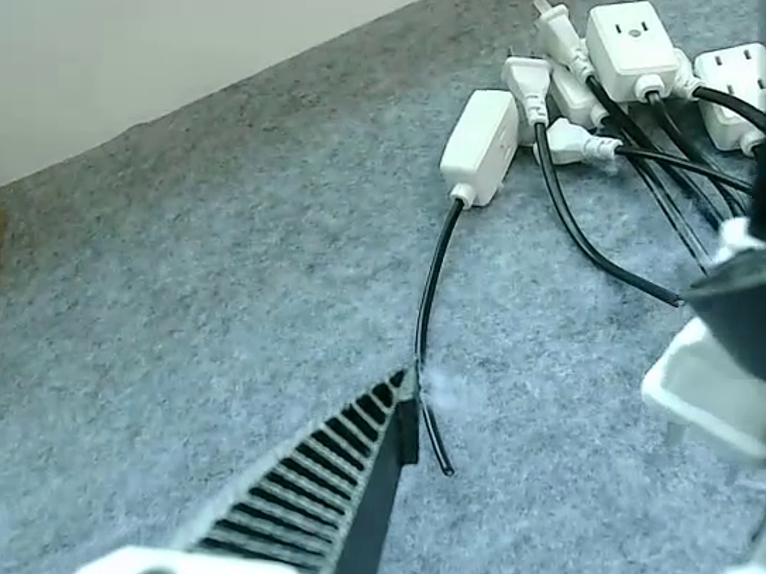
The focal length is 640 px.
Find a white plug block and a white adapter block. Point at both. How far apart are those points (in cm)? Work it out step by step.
White plug block: at (628, 41), depth ≈ 30.2 cm
White adapter block: at (480, 148), depth ≈ 32.0 cm
Gap in the image plane ≈ 8.3 cm
Depth gap = 32.0 - 30.2 = 1.8 cm
Distance = √(gap in the image plane² + depth gap²) = √(8.3² + 1.8²) = 8.5 cm
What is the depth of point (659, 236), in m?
0.28
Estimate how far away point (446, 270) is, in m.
0.31
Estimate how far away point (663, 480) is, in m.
0.21
